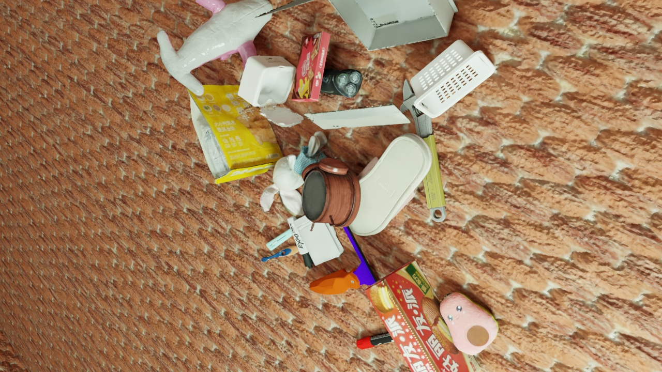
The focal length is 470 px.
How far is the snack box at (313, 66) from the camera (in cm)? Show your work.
Edges: (317, 32), (304, 101)
True size across the line of sight ≈ 14.1 cm
Size in the image = √((317 - 304)² + (101 - 32)²) = 70 px
Distance from the camera = focal length × true size / size in the image = 470 × 14.1 / 70 = 94.7 cm
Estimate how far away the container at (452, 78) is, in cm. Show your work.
Edges: (414, 107), (481, 51)
True size across the line of sight ≈ 14.2 cm
Size in the image = √((481 - 414)² + (107 - 51)²) = 87 px
Distance from the camera = focal length × true size / size in the image = 470 × 14.2 / 87 = 76.7 cm
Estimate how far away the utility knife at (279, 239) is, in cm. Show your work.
Edges: (267, 248), (292, 231)
True size across the line of sight ≈ 7.1 cm
Size in the image = √((292 - 267)² + (248 - 231)²) = 30 px
Distance from the camera = focal length × true size / size in the image = 470 × 7.1 / 30 = 111.2 cm
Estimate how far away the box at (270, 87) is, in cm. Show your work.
Edges: (278, 56), (278, 125)
True size across the line of sight ≈ 14.7 cm
Size in the image = 125 - 56 = 69 px
Distance from the camera = focal length × true size / size in the image = 470 × 14.7 / 69 = 100.1 cm
